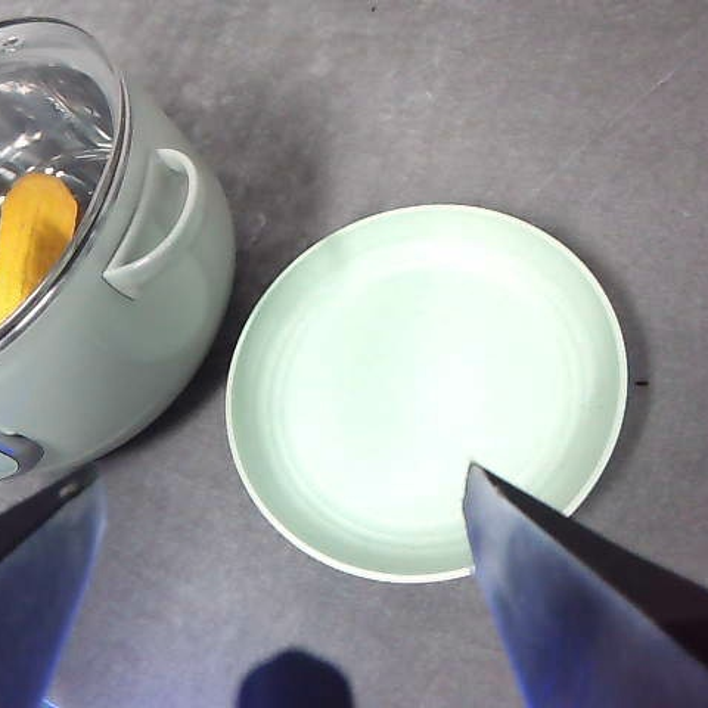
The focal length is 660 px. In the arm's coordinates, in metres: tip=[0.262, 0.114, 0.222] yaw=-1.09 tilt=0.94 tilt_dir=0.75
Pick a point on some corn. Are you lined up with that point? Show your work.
Corn: at (34, 245)
Where the gripper would land, going straight down: (437, 625)
Offset right in the picture ≈ -0.199 m
Offset up in the picture ≈ 0.204 m
Picture right, in the arm's axes = (cos(yaw), sin(yaw)) = (cos(-1.09), sin(-1.09)) = (0.462, -0.887)
Picture up, in the arm's axes = (-sin(yaw), cos(yaw)) = (0.887, 0.462)
Move = offset right · picture right + offset up · picture up = -0.199 · (0.462, -0.887) + 0.204 · (0.887, 0.462) = (0.089, 0.271) m
New position = tip + move = (0.262, 0.114) + (0.089, 0.271) = (0.351, 0.385) m
Distance to move = √(0.089² + 0.271²) = 0.285 m
Lined up (within 0.02 m)? 0.285 ≥ 0.02, so no
